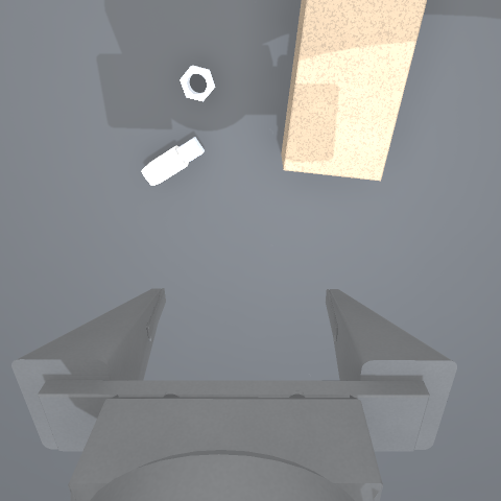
### How far ahead, along the approach direction, is the point at (192, 115) from the gripper fingers? [cm] Roughly is fine.
15 cm.

### For the tool to point directly at the nut seen at (189, 90), does it move up or down in the camera picture?
Up.

### The distance from the gripper fingertips to the box seen at (348, 85) is what? [cm] Roughly is fine.
14 cm.

### Based on the hand-eye camera, up or down to aim at the plug seen at (172, 162)?
Up.

### Left or right: where is the plug seen at (172, 162) relative to the jaws?
Left.

